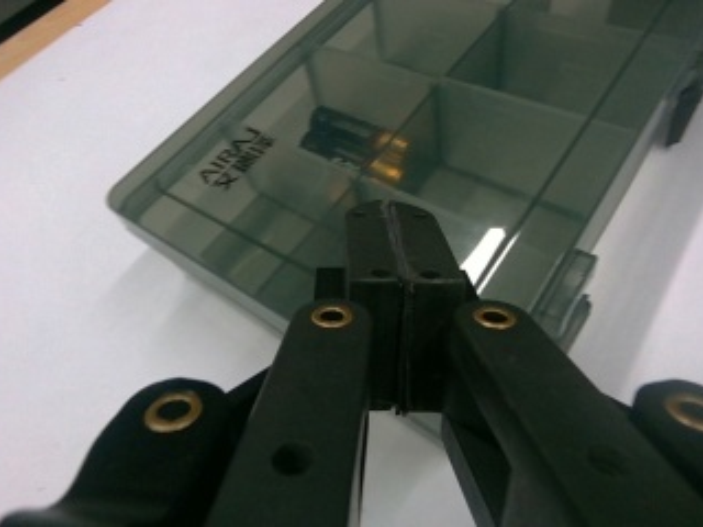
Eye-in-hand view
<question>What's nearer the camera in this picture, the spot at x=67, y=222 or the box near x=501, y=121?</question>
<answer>box near x=501, y=121</answer>
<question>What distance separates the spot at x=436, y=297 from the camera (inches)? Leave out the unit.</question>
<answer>3.4</answer>
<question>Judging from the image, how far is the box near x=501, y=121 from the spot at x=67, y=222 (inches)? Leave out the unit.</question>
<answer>7.7</answer>
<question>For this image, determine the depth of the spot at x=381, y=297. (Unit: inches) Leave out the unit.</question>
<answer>3.4</answer>
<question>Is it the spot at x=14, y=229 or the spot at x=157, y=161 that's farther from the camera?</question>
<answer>spot at x=14, y=229</answer>
